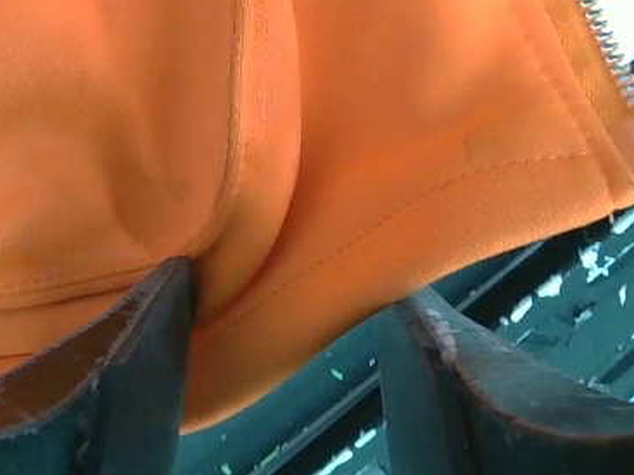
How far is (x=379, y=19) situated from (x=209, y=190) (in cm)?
5.1

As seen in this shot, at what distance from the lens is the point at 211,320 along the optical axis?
0.508 ft

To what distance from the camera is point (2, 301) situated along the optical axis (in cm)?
15.1

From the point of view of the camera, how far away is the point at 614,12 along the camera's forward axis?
0.652ft

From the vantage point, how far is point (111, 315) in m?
0.107

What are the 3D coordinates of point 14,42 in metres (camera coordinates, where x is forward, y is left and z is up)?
(0.138, 0.065, 0.042)

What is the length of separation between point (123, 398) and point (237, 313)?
6.4 cm

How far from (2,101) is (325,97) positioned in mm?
70

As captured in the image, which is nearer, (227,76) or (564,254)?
(227,76)

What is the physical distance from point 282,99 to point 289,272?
37 mm

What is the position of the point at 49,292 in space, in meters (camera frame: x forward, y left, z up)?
(0.154, 0.062, -0.013)

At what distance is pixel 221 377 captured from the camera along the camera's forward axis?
152 mm

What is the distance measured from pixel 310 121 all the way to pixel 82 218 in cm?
5.6

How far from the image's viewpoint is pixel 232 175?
0.138 meters

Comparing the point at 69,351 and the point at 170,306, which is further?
the point at 170,306

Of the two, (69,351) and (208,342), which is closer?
(69,351)

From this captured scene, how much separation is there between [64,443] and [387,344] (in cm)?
7.6

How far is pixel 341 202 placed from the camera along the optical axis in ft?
0.471

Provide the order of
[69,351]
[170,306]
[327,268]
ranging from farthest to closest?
[327,268], [170,306], [69,351]

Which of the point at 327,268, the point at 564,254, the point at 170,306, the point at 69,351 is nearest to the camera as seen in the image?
the point at 69,351

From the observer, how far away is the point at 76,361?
0.089m

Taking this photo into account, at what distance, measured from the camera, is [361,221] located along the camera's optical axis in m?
0.138

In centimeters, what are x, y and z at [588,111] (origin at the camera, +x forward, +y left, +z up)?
(12.3, -4.9, 2.3)
